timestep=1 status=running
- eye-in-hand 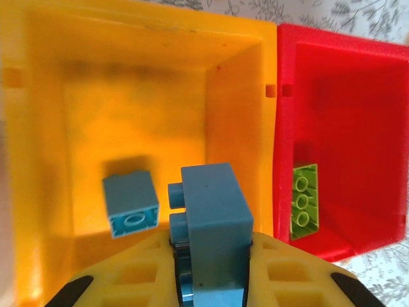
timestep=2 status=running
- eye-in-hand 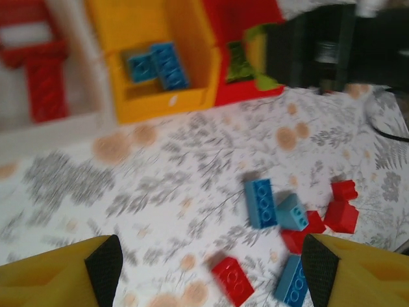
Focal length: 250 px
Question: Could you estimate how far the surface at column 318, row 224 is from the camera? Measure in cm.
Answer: 36.3

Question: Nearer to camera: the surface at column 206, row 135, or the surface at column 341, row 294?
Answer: surface at column 341, row 294

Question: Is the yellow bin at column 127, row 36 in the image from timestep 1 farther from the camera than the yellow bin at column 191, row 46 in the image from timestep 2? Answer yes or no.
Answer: no

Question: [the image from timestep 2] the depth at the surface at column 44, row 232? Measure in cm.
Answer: 25.0

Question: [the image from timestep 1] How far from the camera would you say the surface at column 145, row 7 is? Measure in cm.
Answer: 10.5

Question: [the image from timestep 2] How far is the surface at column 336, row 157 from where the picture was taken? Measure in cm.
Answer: 43.8

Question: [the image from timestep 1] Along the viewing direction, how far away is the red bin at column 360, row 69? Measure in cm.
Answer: 18.6

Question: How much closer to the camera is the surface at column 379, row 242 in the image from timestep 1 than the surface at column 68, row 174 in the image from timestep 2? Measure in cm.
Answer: 7.1

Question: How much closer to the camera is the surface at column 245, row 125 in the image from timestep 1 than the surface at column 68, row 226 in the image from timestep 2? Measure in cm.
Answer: 11.5

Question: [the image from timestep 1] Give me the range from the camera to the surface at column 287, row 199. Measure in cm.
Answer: 14.1

